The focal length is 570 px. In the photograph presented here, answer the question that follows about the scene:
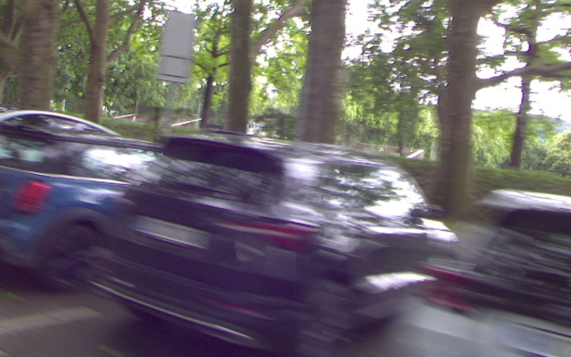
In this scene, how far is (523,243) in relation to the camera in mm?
3055

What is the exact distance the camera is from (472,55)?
45.7 feet

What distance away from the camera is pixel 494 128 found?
2565 cm

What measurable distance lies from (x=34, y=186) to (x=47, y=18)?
26.6 ft

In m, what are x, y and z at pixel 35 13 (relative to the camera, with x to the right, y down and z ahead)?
(-5.14, -3.27, 11.76)

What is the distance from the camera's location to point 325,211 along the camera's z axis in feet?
12.7

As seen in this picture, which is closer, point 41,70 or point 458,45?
point 41,70

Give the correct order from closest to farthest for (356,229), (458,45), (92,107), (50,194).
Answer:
(356,229)
(50,194)
(458,45)
(92,107)

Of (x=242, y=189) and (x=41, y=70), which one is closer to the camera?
(x=242, y=189)

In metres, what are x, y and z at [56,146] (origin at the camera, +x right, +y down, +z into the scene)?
(-2.10, -0.29, 5.30)

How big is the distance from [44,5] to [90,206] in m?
8.16

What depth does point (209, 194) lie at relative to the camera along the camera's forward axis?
12.0 ft

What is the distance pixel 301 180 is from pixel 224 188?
0.51 metres

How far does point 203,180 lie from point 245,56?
1468 cm

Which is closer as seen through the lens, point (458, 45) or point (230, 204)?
point (230, 204)

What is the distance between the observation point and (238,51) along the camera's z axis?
702 inches

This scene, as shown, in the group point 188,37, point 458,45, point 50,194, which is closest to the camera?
point 50,194

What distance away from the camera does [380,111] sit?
26.4 m

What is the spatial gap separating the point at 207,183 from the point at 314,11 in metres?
4.97

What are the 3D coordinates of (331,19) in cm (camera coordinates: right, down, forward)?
(66, -217, 798)

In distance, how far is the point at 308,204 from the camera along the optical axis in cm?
366

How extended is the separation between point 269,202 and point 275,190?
9cm

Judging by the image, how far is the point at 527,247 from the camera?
9.77 feet
